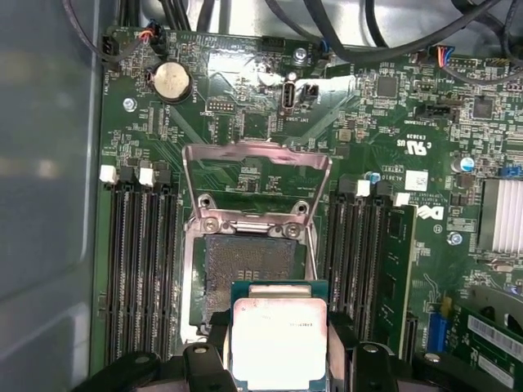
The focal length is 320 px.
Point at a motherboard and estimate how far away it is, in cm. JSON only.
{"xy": [413, 140], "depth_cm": 18.9}
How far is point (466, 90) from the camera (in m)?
0.19
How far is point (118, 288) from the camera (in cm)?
18.8
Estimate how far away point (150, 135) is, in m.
0.19
